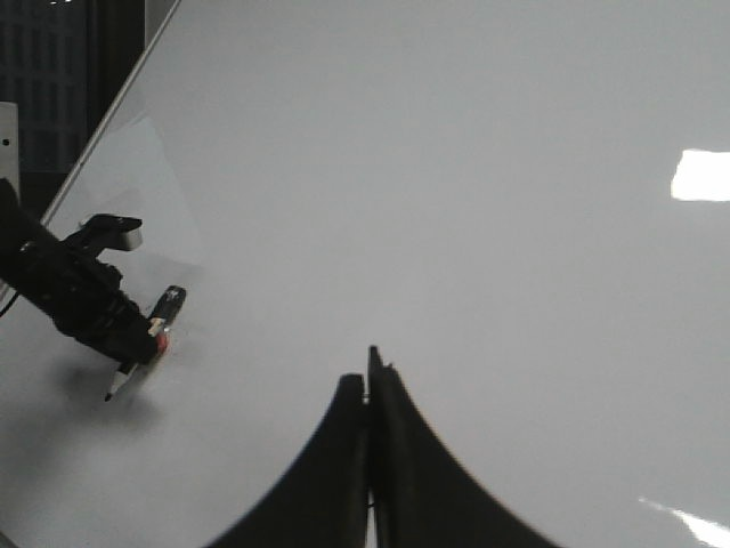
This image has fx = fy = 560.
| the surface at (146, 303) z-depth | 668 millimeters |
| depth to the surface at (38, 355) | 719 millimeters |
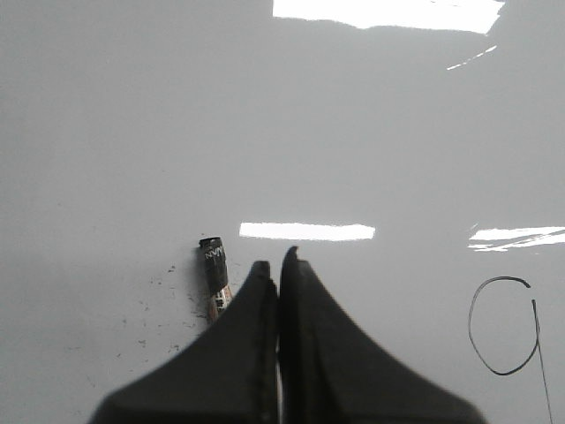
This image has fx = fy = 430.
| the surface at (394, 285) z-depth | 429 millimeters |
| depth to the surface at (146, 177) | 408 millimeters |
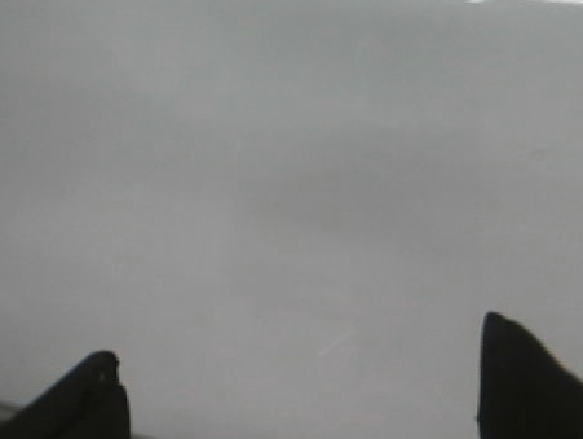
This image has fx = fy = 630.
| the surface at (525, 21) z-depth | 303 millimeters |
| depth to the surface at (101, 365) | 104 millimeters |
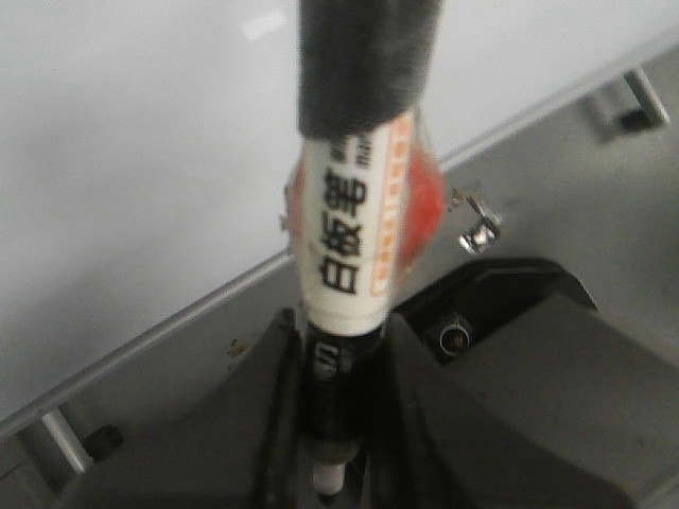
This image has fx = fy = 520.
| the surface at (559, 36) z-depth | 320 millimeters |
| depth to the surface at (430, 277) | 1060 millimeters |
